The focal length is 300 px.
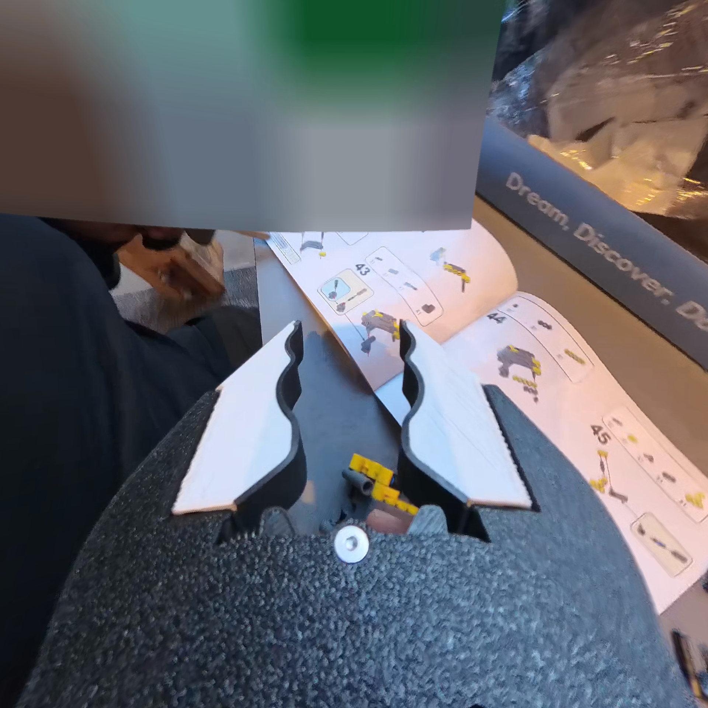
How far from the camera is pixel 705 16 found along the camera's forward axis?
14.2 cm

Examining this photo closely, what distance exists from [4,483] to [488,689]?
0.666 ft

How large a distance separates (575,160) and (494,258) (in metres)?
0.080

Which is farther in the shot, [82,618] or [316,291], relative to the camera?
[316,291]

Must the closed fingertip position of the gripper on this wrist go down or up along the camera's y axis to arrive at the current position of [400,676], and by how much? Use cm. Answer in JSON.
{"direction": "down", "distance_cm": 5.6}

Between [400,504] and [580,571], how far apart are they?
4.72 inches

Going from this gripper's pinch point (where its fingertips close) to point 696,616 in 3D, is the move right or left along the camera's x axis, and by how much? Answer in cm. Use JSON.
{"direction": "right", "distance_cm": 17.9}

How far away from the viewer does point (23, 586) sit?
13.6 cm

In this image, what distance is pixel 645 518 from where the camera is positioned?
0.168 m

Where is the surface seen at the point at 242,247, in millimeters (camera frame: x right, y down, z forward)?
(-397, -381, 1060)

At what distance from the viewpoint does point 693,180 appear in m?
0.154

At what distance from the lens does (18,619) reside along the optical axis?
0.438 ft

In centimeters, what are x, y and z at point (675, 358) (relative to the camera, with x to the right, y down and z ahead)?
(20.8, 0.3, 19.2)

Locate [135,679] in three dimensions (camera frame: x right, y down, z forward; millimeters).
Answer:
(-28, 41, 38)

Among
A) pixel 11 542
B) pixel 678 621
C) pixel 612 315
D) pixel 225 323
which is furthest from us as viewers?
pixel 225 323

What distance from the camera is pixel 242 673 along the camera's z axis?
0.038 m

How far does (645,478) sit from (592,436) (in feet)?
0.115

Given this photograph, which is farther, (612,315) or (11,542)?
(612,315)

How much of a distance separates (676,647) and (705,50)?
0.994 ft

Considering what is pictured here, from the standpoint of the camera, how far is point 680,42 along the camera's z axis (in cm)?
15.0

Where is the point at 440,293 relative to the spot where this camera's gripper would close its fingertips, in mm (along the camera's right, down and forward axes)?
(58, -26, 44)

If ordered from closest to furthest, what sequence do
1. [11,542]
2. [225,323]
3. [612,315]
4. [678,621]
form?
[11,542]
[678,621]
[612,315]
[225,323]

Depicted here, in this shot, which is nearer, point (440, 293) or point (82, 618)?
point (82, 618)

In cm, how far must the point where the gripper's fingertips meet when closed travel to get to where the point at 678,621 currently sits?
22.9

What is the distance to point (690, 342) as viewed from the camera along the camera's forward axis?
18.3 cm

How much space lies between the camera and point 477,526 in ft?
0.201

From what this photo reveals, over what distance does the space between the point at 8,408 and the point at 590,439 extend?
1.029 feet
